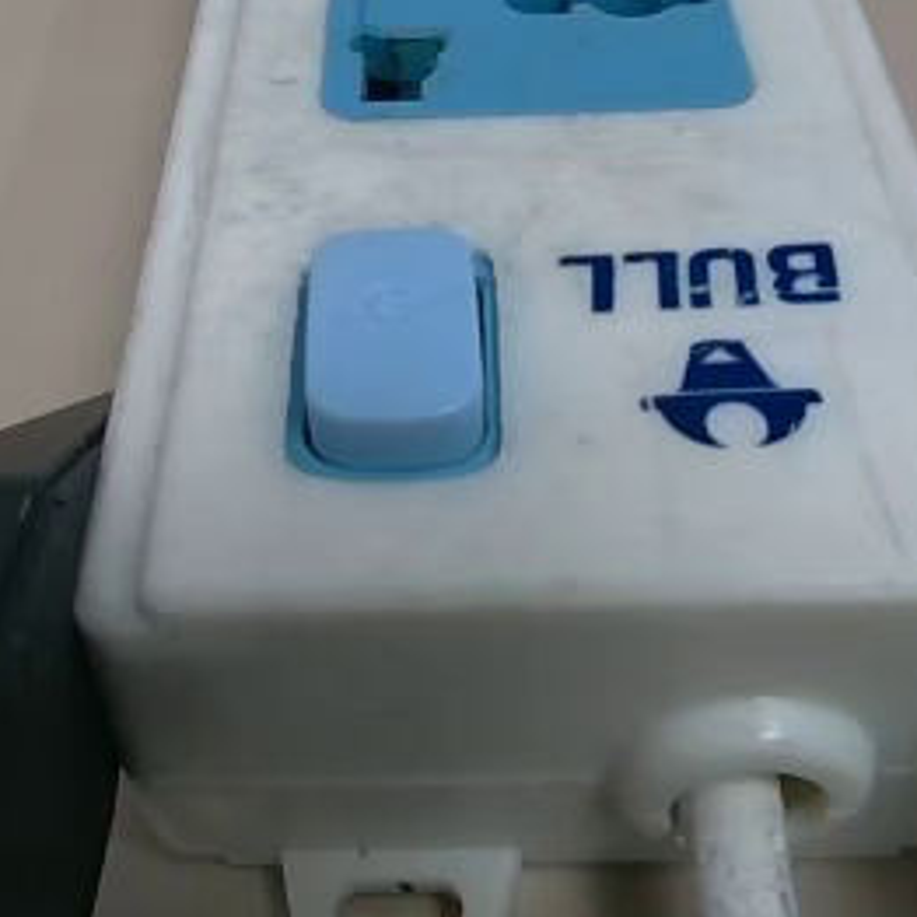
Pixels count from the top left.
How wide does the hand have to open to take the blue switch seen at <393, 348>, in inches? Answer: I'd estimate 0.5 inches.
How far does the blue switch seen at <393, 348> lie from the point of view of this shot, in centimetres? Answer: 8.0 centimetres.
